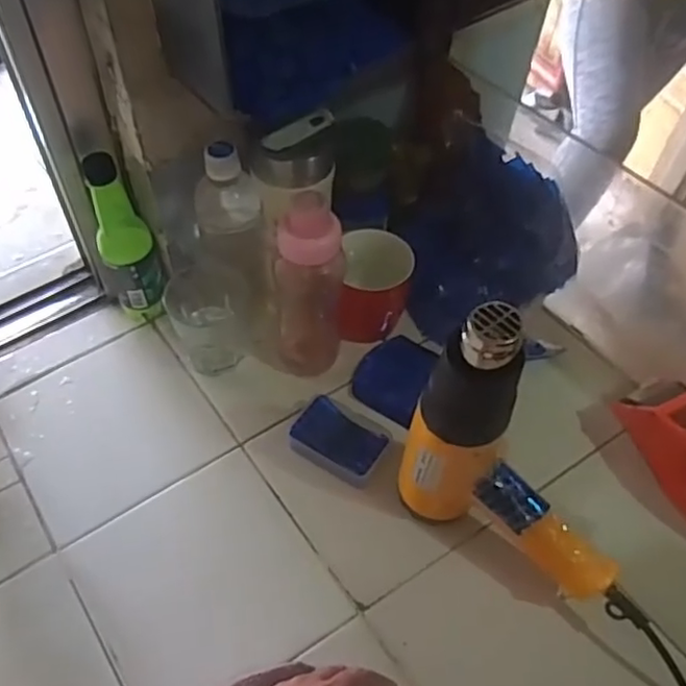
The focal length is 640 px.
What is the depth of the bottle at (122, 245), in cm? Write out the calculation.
Endpoints: (97, 150), (148, 317)
Physical size ~ 18.3 cm
Size in the image = sqrt((148 - 97)**2 + (317 - 150)**2) = 175 px
Depth = focal length * physical size / size in the image = 640 * 18.3 / 175 = 66.9 cm
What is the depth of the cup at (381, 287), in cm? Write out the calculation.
Endpoints: (375, 229), (369, 344)
Physical size ~ 12.2 cm
Size in the image = sqrt((375 - 369)**2 + (344 - 229)**2) = 115 px
Depth = focal length * physical size / size in the image = 640 * 12.2 / 115 = 67.9 cm
